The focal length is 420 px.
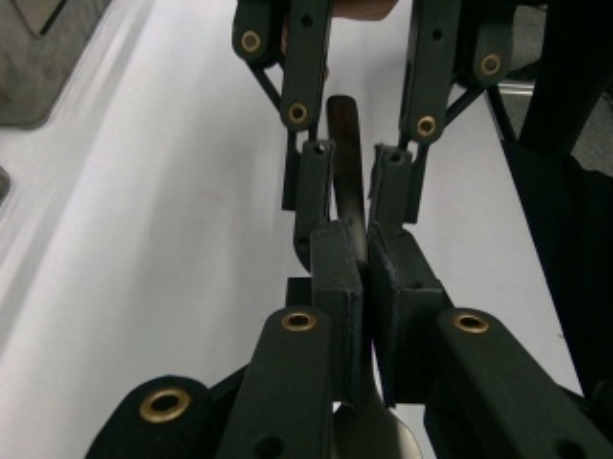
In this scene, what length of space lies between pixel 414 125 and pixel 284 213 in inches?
4.18

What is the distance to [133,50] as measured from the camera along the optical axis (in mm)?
279

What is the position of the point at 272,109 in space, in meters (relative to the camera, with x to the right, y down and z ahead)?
(-0.020, -0.073, 0.253)

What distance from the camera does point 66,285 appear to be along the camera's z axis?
7.39 inches

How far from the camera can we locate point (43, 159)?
227 millimetres

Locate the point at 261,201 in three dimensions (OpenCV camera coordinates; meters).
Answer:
(-0.023, -0.014, 0.216)

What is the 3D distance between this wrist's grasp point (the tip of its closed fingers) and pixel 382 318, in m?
0.034

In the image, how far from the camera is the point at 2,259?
0.636 ft

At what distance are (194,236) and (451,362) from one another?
0.161 m

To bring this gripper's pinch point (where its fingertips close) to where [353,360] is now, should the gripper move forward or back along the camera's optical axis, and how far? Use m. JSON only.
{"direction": "back", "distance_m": 0.034}

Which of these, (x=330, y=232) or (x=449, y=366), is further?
(x=330, y=232)

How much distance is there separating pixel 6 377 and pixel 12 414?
0.049 ft

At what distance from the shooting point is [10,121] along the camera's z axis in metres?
0.232

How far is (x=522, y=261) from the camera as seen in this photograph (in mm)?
199

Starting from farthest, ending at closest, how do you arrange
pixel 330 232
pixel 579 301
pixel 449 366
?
pixel 579 301
pixel 330 232
pixel 449 366

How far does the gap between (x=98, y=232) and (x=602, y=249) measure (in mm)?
299

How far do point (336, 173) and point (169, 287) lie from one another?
106 mm

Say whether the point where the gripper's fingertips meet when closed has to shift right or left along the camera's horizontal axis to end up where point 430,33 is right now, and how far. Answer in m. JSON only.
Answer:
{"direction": "right", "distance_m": 0.019}

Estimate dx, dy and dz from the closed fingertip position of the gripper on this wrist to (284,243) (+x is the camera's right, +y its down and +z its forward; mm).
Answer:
(-24, -1, 89)

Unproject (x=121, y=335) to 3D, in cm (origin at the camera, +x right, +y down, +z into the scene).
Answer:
(-7.7, 4.4, 17.6)

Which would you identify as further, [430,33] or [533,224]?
[533,224]

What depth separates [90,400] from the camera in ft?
0.531

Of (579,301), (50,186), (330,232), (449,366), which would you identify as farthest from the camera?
(579,301)

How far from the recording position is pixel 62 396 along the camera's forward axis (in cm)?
16.3

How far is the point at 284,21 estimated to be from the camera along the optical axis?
4.76 inches

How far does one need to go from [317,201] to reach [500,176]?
0.151 metres

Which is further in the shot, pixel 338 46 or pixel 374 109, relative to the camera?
pixel 338 46
